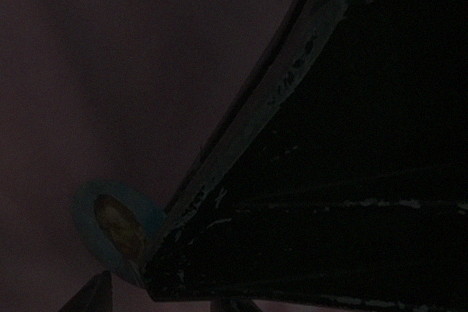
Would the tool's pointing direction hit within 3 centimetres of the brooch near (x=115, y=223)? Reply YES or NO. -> YES.
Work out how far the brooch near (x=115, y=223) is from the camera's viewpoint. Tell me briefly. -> About 15.6 centimetres.
